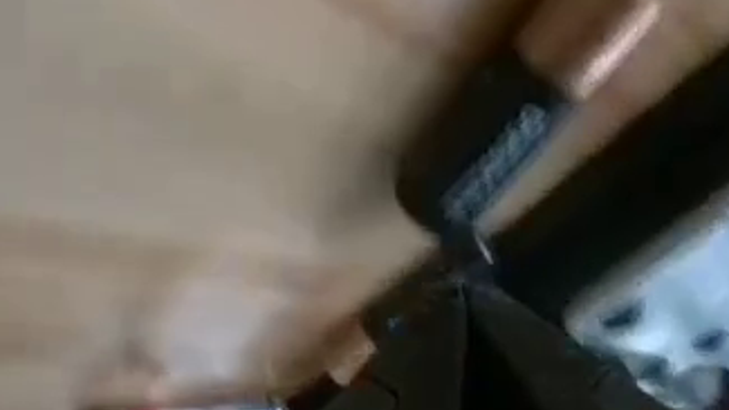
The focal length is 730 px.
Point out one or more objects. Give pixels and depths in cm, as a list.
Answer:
- copper-tipped battery (532, 92): 11.4 cm

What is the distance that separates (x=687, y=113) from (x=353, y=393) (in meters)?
0.11

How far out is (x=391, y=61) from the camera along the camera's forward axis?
0.361 ft

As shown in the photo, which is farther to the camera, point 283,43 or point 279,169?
point 279,169

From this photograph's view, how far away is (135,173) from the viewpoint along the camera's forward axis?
109mm

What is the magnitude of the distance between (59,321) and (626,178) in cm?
11.5

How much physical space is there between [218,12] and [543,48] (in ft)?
0.16

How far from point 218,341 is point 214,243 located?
0.04 meters

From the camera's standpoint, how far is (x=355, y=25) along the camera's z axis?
10.2 cm

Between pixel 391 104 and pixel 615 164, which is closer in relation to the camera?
pixel 391 104

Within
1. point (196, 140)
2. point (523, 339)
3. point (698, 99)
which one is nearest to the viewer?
point (523, 339)

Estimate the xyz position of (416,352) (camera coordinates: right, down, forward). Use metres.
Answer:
(0.006, 0.016, 0.079)

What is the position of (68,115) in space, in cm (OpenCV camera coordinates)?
(-3.8, -1.2, 9.5)

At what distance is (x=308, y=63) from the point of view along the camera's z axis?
0.343 ft

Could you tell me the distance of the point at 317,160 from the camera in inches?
4.88

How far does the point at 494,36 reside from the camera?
0.11 meters

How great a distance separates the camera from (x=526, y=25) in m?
0.11

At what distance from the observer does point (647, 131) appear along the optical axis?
0.15m
